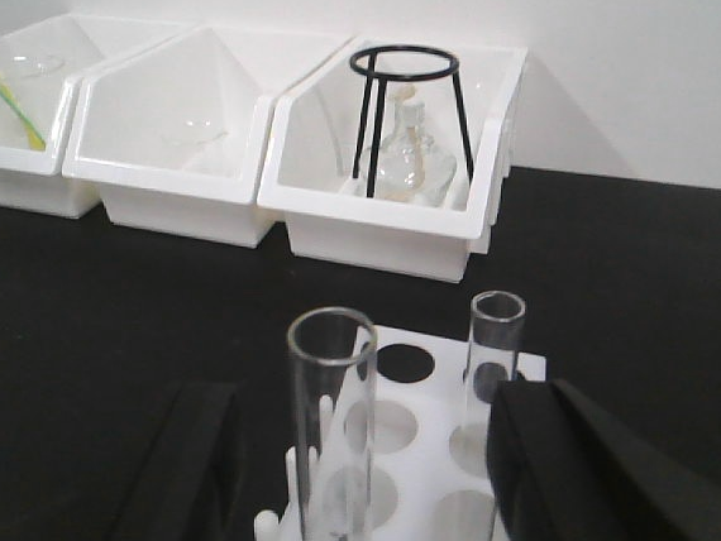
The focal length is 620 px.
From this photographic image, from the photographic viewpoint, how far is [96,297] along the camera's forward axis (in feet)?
1.427

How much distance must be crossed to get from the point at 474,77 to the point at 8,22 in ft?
1.691

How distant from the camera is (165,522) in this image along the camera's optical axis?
0.075 metres

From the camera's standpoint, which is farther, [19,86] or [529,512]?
[19,86]

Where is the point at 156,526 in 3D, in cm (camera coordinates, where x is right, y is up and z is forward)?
(-2.4, -3.0, 7.5)

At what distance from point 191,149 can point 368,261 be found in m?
0.248

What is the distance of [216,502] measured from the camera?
0.092 metres

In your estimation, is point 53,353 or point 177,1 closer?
point 53,353

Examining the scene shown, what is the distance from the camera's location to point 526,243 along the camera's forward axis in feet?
1.608

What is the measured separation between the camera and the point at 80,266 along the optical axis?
46.7 cm

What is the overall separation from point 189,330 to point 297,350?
30.2 cm

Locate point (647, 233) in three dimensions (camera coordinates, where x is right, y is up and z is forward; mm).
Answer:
(228, 30, 501)

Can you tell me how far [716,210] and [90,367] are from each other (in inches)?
19.58

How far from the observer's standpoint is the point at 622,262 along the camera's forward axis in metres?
0.468

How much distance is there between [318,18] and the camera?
0.587m

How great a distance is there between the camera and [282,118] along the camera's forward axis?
435 millimetres

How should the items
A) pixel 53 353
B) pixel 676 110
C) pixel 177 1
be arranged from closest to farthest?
1. pixel 53 353
2. pixel 676 110
3. pixel 177 1

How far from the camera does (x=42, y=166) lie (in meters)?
0.472

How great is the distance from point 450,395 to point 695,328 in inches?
10.08

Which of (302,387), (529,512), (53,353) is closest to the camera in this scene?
(529,512)

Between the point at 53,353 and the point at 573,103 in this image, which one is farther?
the point at 573,103

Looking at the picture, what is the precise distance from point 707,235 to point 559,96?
0.566 ft

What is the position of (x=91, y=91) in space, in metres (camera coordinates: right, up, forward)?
(-0.201, 0.135, 0.472)
